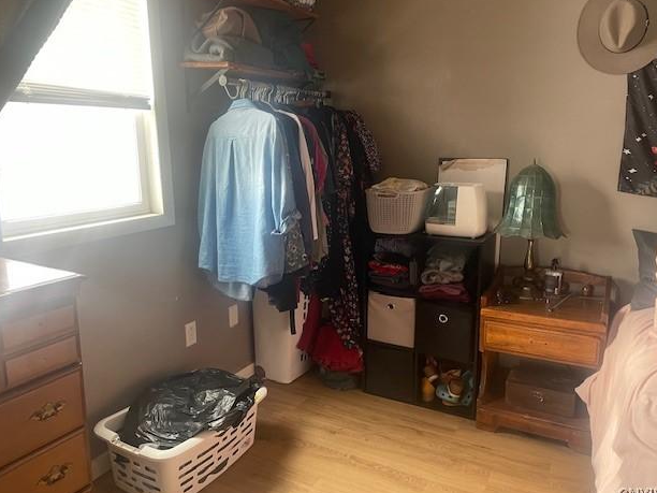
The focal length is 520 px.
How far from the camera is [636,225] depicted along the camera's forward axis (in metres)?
2.48

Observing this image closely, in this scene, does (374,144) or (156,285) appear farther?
(374,144)

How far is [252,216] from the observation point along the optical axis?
2269 mm

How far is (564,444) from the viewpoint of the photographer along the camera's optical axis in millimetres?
2380

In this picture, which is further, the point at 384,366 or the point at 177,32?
the point at 384,366

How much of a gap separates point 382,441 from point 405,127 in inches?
66.1

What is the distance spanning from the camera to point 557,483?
6.94ft

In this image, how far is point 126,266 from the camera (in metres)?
2.19

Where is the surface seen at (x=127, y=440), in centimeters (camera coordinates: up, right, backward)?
(-75, -78, -200)

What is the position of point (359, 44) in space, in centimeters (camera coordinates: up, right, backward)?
(116, 18, -301)

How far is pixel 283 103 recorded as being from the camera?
8.52ft

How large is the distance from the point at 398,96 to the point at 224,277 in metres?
1.44

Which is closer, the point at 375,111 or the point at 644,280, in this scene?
the point at 644,280

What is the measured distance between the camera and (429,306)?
260 centimetres

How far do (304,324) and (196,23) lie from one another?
5.40 ft

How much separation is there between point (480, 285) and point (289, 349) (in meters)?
1.11

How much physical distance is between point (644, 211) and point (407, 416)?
1.50m

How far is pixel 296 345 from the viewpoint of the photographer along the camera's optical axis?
2.94 meters

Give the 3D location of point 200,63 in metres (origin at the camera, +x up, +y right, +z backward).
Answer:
(0.81, -0.57, -2.32)

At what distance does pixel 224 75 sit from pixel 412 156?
1.16 meters

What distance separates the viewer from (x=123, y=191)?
229cm
